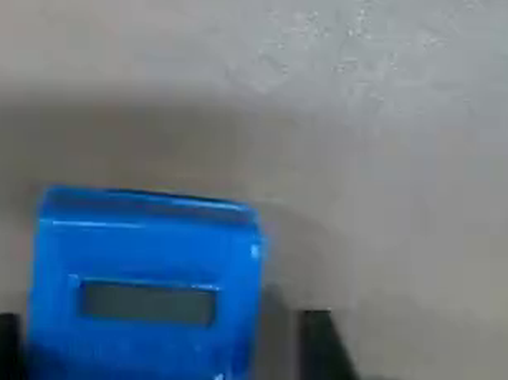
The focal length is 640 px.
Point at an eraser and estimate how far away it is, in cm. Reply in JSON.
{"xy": [141, 318], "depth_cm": 13.8}
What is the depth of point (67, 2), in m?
0.174
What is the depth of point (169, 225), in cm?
13.7
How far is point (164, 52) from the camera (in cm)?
17.3
